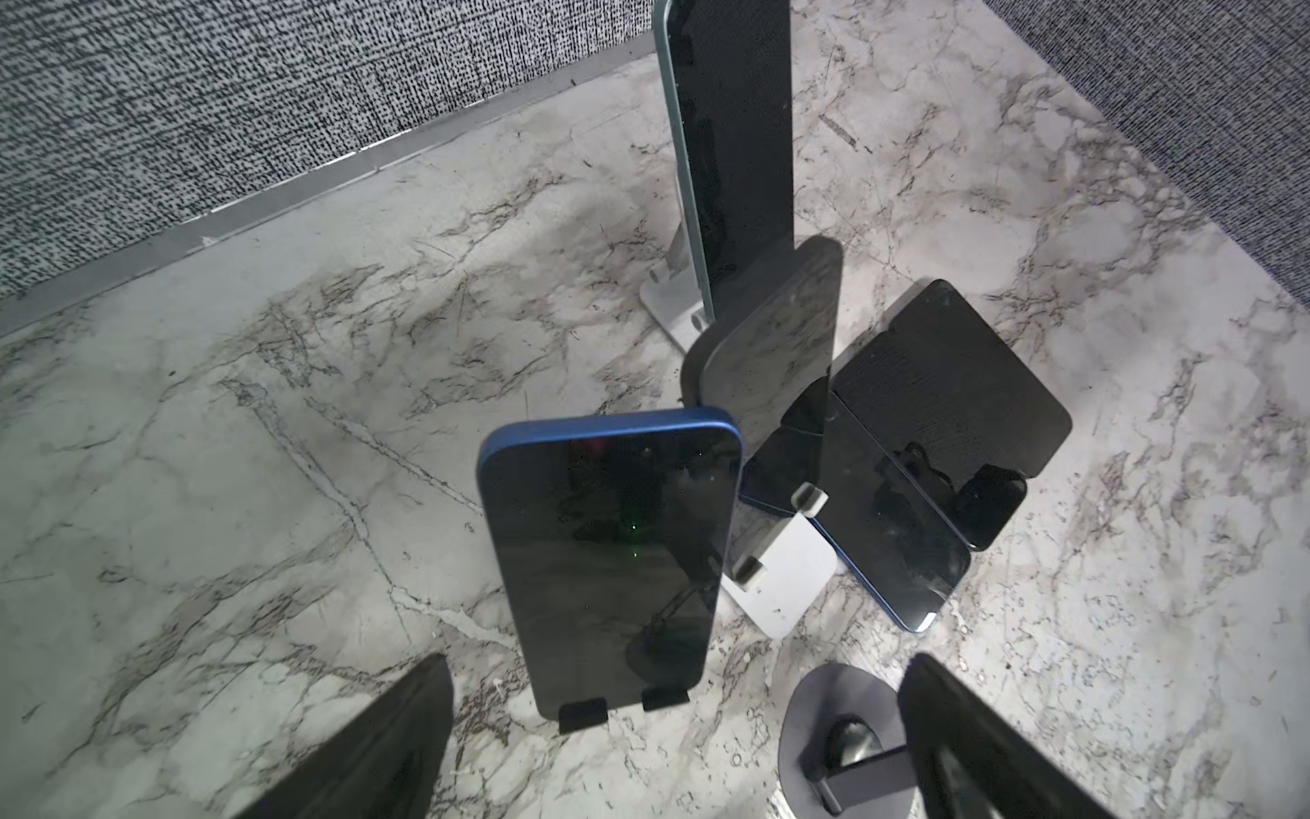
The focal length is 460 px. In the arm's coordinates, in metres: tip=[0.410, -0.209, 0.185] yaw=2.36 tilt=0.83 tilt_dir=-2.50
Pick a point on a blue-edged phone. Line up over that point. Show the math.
Blue-edged phone: at (607, 493)
Spot straight below the gripper: (634, 648)
Error right in the image ≈ -0.013 m
Error up in the image ≈ 0.042 m
Image right, in the arm's axes = (cos(yaw), sin(yaw)) = (cos(2.36), sin(2.36)) = (-0.710, 0.704)
Image up, in the arm's axes = (-sin(yaw), cos(yaw)) = (-0.704, -0.710)
Move = error right × image right + error up × image up = -0.013 × (-0.710, 0.704) + 0.042 × (-0.704, -0.710) = (-0.020, -0.039) m
Target = tip + move = (0.410, -0.209) + (-0.020, -0.039) = (0.390, -0.248) m
Distance to move = √((-0.020)² + (-0.039)²) = 0.044 m
Lined up before moving (within 0.02 m)? 0.044 ≥ 0.02, so no
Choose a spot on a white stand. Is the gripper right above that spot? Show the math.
White stand: at (780, 587)
Spot straight below the gripper: (634, 648)
Error right in the image ≈ 0.095 m
Error up in the image ≈ 0.022 m
Image right, in the arm's axes = (cos(yaw), sin(yaw)) = (cos(2.36), sin(2.36)) = (-0.710, 0.704)
Image up, in the arm's axes = (-sin(yaw), cos(yaw)) = (-0.704, -0.710)
Move = error right × image right + error up × image up = 0.095 × (-0.710, 0.704) + 0.022 × (-0.704, -0.710) = (-0.083, 0.051) m
Target = tip + move = (0.410, -0.209) + (-0.083, 0.051) = (0.327, -0.158) m
Distance to move = √((-0.083)² + 0.051²) = 0.097 m
Lined up (within 0.02 m)? 0.097 ≥ 0.02, so no
